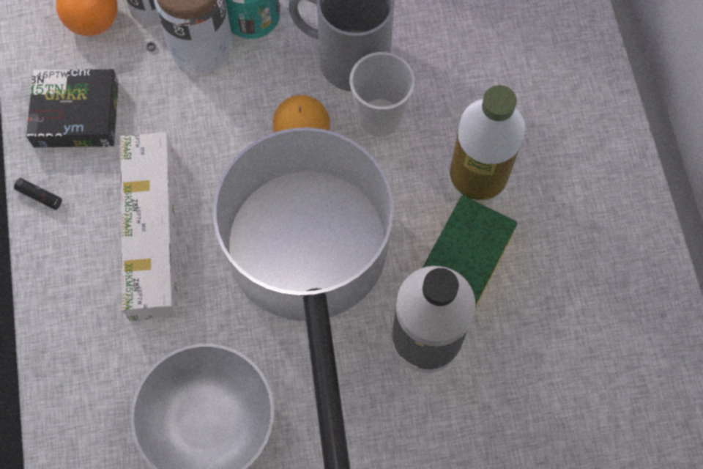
Seen from the camera, the bottle at column 487, row 146 lies at a depth of 0.96 meters.
Measured point to point, the box at column 72, row 108 and the bottle at column 487, row 146 are 0.44 meters apart.
The distance between the lens and the box at column 72, row 108 is 1.09 meters.
The bowl at column 202, row 410 has a depth from the camera of 1.00 meters.
From where the picture was taken, the battery at column 38, row 193 is about 1.07 meters away.
The z-distance from the camera to point column 197, row 436 is 0.99 meters.
Going straight from point column 209, row 401 to the bowl at column 202, row 410 covers 0.01 meters.
The Euclidean distance from the battery at column 38, row 193 to point column 440, row 257 measures 0.42 meters.
